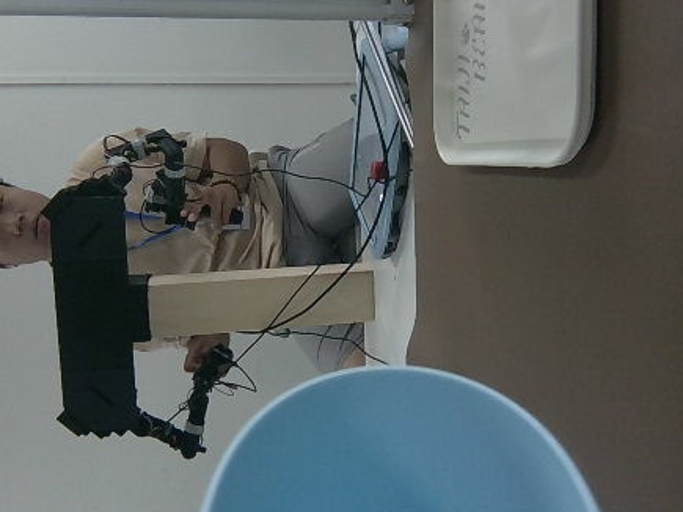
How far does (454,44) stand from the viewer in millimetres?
553

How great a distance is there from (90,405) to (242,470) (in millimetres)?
1157

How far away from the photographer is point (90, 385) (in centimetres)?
123.7

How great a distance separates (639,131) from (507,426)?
0.697 feet

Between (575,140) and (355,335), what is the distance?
3.791 feet

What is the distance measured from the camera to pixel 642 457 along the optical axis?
0.353m

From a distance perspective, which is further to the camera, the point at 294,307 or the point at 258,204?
the point at 258,204

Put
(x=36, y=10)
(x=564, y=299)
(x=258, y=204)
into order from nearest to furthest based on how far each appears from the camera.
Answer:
1. (x=564, y=299)
2. (x=36, y=10)
3. (x=258, y=204)

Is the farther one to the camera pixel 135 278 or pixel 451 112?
pixel 135 278

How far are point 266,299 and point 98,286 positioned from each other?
0.281 metres

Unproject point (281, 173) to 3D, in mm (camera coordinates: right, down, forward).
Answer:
(-137, -190, 1675)

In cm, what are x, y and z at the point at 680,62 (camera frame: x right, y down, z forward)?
(14.3, -8.2, 30.5)

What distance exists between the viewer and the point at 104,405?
1.249 m

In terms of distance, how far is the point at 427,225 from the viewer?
652mm

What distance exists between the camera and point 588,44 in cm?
36.0

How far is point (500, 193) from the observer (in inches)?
19.47

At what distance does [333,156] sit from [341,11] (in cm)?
86.0

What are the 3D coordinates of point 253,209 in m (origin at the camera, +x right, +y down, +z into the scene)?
(-0.202, -0.107, 1.676)

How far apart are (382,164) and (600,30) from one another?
2.220 feet

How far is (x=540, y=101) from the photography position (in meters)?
0.423

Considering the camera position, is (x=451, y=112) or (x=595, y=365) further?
(x=451, y=112)

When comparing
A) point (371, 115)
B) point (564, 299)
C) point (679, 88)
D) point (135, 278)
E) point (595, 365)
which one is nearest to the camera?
point (679, 88)

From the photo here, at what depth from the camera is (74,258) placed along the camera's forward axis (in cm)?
120.2
